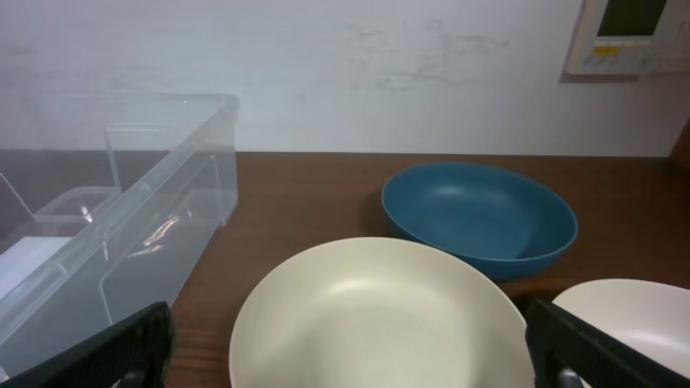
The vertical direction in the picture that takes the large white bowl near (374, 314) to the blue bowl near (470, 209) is up.
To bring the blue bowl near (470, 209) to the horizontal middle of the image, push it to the left.
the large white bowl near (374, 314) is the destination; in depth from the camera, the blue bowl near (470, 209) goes closer
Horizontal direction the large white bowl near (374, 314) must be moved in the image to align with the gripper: left.
